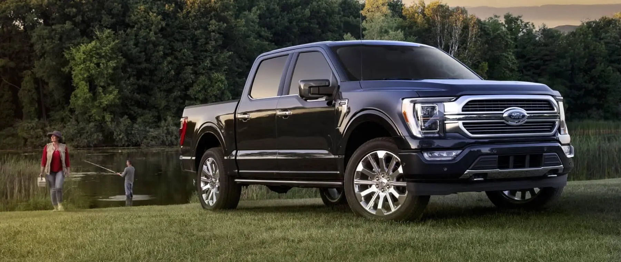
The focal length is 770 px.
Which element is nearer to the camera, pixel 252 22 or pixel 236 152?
pixel 236 152

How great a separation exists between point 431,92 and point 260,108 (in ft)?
9.45

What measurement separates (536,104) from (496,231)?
1621mm

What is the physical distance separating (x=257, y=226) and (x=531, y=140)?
300 cm

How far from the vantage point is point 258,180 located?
9984mm

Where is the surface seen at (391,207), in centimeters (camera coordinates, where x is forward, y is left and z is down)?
(784, -82, 77)

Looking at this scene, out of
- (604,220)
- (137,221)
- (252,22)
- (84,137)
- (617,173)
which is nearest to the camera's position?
(604,220)

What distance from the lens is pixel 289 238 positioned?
7113 mm

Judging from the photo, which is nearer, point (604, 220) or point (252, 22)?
point (604, 220)

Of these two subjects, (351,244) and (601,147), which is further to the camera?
(601,147)

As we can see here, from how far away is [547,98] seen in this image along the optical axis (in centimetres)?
804

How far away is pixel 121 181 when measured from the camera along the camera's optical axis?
110 ft

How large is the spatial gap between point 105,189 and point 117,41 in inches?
1368

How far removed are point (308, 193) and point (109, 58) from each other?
49190 millimetres

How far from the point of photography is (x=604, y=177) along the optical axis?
21.7 meters

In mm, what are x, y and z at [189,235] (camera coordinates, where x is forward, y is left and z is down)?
(7742, 1212, 1056)

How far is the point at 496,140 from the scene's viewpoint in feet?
24.9

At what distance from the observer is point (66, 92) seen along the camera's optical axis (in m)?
68.9

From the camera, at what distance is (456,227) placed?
7559 mm

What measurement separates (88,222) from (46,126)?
2368 inches

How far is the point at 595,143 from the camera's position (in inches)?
1073

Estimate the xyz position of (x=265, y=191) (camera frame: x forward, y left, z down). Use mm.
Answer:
(18562, 1076, 1450)

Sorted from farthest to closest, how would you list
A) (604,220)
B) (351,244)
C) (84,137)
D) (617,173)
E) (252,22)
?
(252,22) > (84,137) > (617,173) > (604,220) > (351,244)
